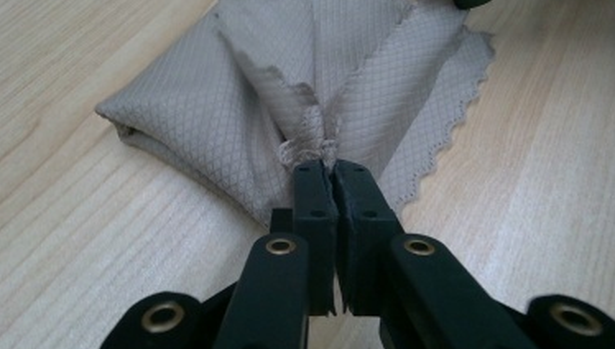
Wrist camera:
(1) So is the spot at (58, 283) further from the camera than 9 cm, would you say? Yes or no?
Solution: yes
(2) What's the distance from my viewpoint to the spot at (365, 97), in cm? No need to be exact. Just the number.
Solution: 12
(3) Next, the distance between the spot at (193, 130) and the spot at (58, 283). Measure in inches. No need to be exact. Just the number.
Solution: 3
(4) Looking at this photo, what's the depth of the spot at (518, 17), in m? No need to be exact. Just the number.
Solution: 0.18
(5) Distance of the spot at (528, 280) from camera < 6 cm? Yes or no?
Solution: no
